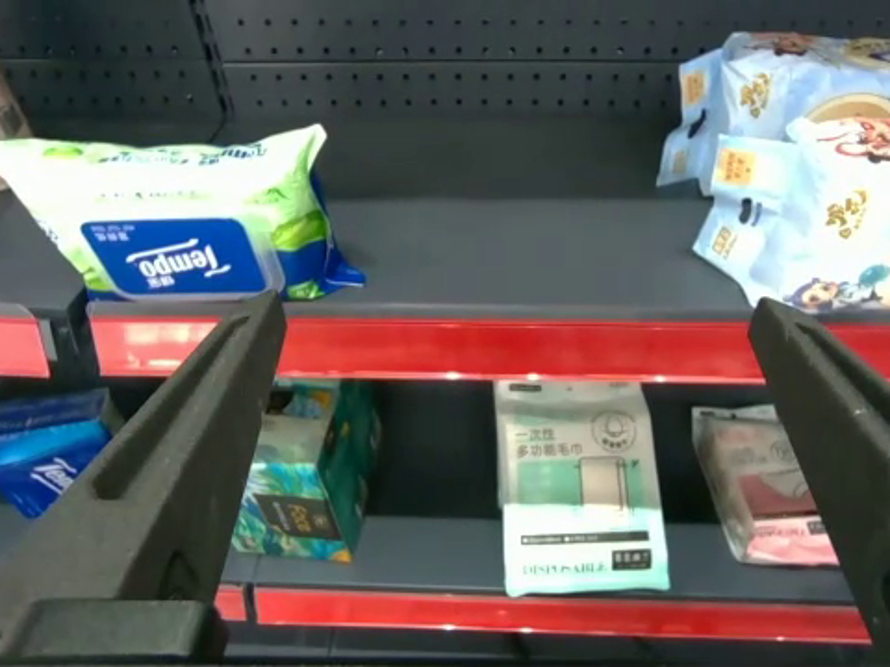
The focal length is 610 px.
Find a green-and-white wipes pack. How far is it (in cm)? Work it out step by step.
Position in the image: (577, 475)
Opposite edges: (499, 489), (656, 481)
Size in pixels = √((656 - 499)² + (489 - 481)²) = 157 px
Actual size ≈ 16.8 cm
Distance = focal length · actual size / size in pixels = 610 · 16.8 / 157 = 65.3 cm
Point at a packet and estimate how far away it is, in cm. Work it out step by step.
Position in the image: (182, 223)
Opposite edges: (164, 146), (170, 300)
Size in pixels = √((170 - 164)² + (300 - 146)²) = 154 px
Actual size ≈ 9.2 cm
Distance = focal length · actual size / size in pixels = 610 · 9.2 / 154 = 36.4 cm
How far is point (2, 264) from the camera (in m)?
0.408
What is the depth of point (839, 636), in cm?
64.6
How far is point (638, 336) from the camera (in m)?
0.370
